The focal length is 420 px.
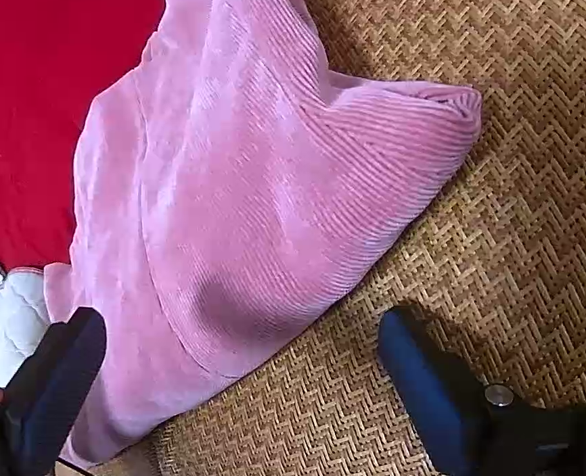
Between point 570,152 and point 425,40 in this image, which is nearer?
point 570,152

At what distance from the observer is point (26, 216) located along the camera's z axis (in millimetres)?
688

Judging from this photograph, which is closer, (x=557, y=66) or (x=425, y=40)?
(x=557, y=66)

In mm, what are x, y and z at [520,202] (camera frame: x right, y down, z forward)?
(65, -8, 105)

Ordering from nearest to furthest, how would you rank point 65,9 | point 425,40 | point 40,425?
point 40,425, point 425,40, point 65,9

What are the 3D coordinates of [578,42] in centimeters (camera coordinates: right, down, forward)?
(8.5, -5.2, 9.0)

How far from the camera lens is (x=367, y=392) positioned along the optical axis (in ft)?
0.444

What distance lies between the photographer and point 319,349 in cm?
15.9

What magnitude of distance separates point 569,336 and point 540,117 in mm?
60

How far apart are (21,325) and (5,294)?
0.119 meters

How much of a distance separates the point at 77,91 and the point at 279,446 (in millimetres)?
546

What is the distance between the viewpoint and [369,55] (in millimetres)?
163

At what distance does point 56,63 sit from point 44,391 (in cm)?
57.1

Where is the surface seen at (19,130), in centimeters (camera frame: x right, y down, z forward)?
(-45.2, -17.2, 57.0)

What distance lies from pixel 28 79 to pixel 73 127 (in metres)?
0.110

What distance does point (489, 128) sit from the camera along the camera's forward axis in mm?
116

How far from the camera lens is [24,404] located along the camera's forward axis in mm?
68

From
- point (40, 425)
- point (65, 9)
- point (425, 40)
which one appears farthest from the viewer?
point (65, 9)

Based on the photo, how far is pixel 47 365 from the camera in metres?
0.081

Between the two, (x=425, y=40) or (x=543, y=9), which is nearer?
(x=543, y=9)

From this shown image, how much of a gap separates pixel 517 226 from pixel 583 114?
3.7 cm

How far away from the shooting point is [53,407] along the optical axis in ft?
0.247

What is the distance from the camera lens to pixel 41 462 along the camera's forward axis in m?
0.065
